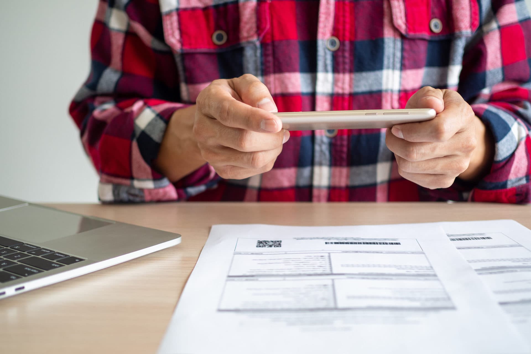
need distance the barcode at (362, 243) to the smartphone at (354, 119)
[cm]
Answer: 11.3
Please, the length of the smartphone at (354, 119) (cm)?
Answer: 12.9
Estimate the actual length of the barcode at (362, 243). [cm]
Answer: 6.8
